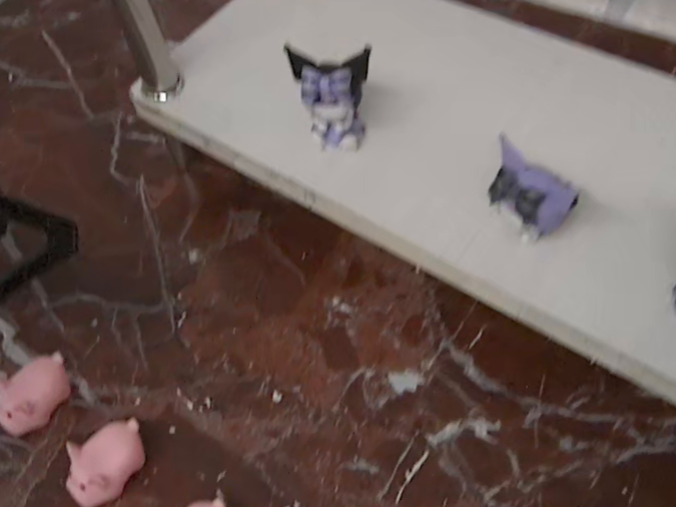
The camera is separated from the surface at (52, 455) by 0.40 meters.
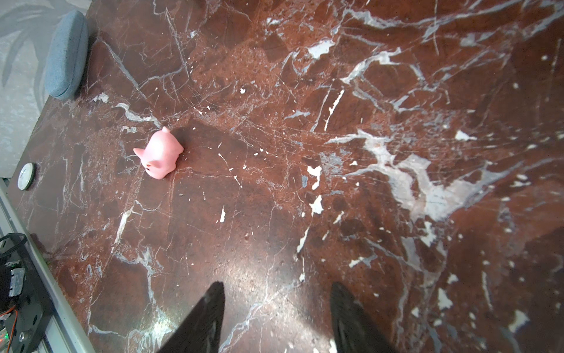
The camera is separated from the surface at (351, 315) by 0.07 meters.
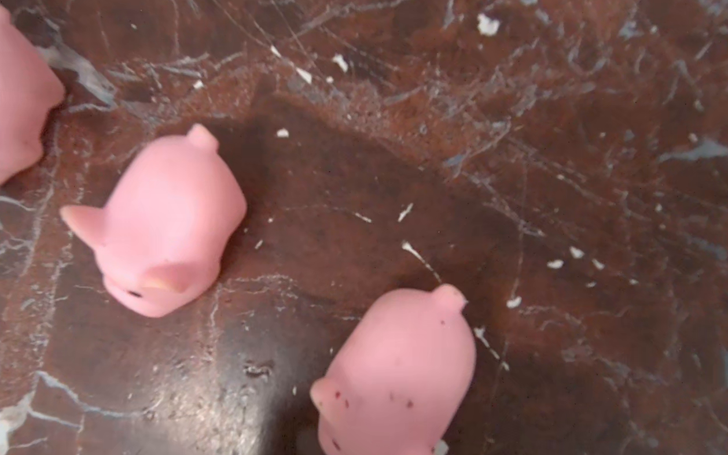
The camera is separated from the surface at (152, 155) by 0.10 meters.
